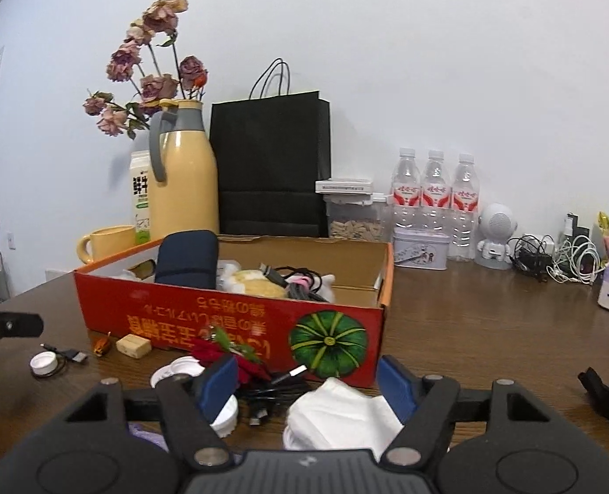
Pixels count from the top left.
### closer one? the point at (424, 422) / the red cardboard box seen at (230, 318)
The point at (424, 422) sits closer.

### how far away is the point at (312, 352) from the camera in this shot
Roughly 0.233 m.

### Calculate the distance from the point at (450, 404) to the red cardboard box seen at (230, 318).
The distance is about 0.199 m.

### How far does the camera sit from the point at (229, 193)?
About 0.668 m from the camera.

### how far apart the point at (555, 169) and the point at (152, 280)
Roughly 0.823 m.

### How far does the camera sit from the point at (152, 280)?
That's 0.428 m.

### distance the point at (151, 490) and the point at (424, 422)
0.060 m or so.

